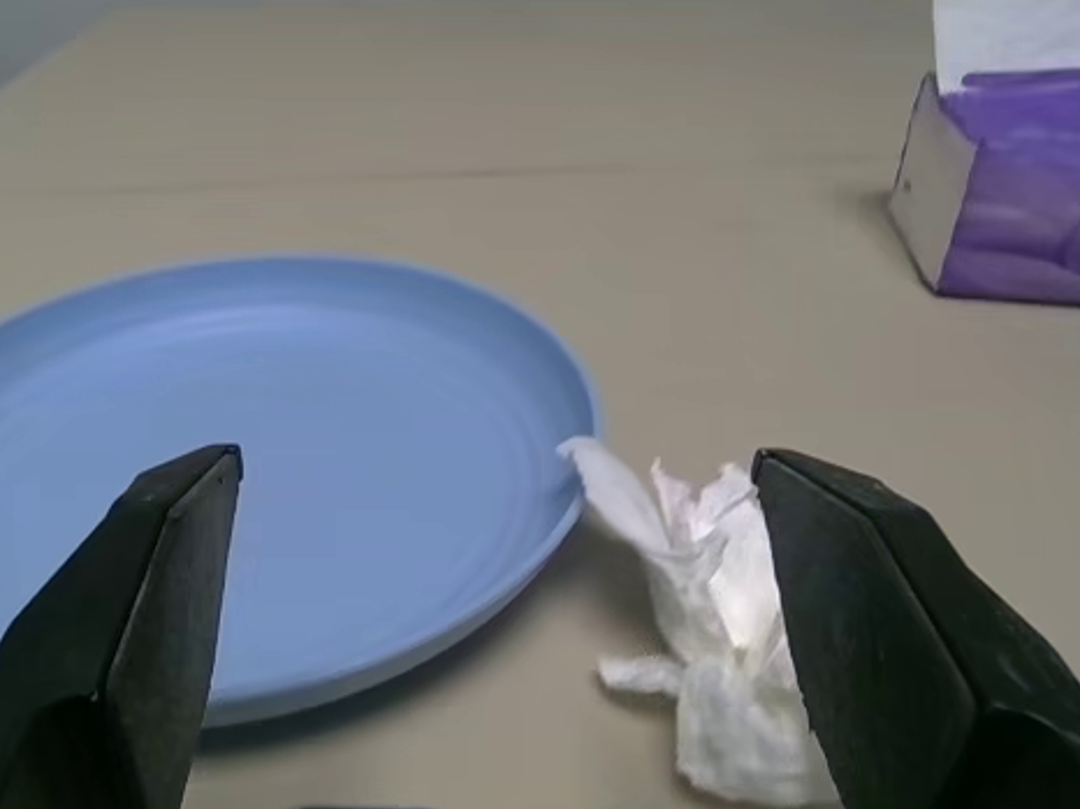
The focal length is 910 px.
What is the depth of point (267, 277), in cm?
31.5
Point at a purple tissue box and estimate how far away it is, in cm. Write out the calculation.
Position in the image: (1020, 200)
Endpoints: (1020, 75), (1020, 300)
Size in pixels = 300 - 75 = 225 px
Actual size ≈ 8.2 cm
Distance = focal length · actual size / size in pixels = 910 · 8.2 / 225 = 33.2 cm
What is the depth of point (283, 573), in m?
0.212
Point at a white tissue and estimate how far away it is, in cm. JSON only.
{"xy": [1062, 8], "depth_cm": 32.1}
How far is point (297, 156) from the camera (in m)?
0.498
